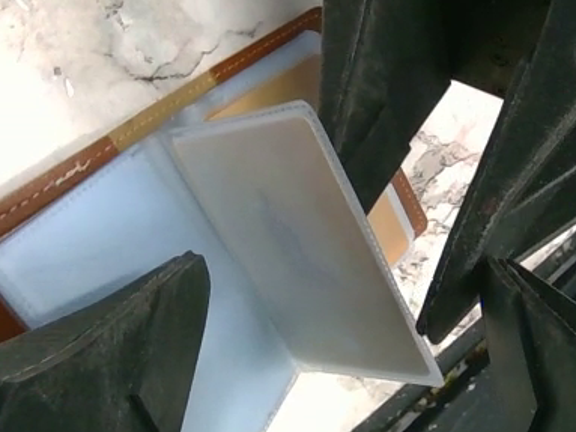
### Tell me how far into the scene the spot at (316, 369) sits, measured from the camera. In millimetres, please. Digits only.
199

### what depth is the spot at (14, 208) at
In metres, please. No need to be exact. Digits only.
0.15

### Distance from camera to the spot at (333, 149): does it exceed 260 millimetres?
no

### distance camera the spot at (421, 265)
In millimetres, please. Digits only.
268

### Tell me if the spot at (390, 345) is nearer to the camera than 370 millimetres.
yes

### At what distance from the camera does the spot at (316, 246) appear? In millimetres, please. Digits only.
161

